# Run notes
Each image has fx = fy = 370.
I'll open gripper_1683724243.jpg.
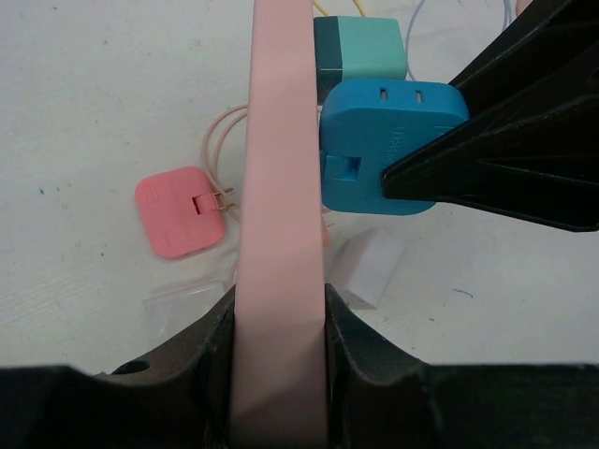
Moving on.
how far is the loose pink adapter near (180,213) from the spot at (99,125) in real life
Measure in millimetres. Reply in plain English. It comes to 98 millimeters.
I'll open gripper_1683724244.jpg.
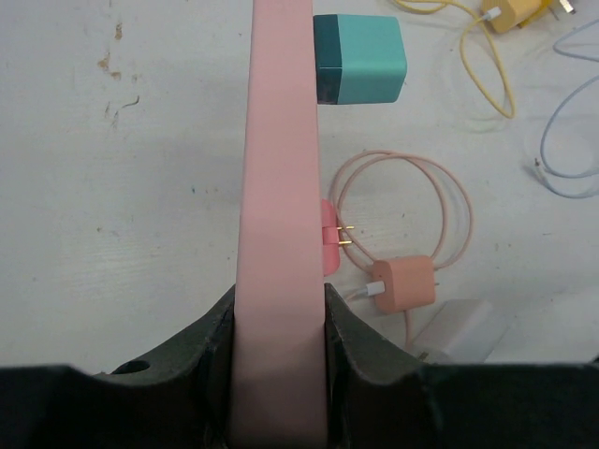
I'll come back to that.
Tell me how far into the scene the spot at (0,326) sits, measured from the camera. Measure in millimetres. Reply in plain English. Close to 254 millimeters.
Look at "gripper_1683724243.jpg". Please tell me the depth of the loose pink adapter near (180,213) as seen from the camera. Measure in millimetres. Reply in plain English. Depth: 275 millimeters.
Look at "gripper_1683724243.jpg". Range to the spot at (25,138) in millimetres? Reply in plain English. 269 millimeters.
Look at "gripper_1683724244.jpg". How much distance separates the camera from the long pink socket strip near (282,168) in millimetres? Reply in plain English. The camera is 125 millimeters from the long pink socket strip near (282,168).
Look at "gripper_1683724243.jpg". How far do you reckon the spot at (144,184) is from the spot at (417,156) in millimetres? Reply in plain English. Straight line: 211 millimeters.
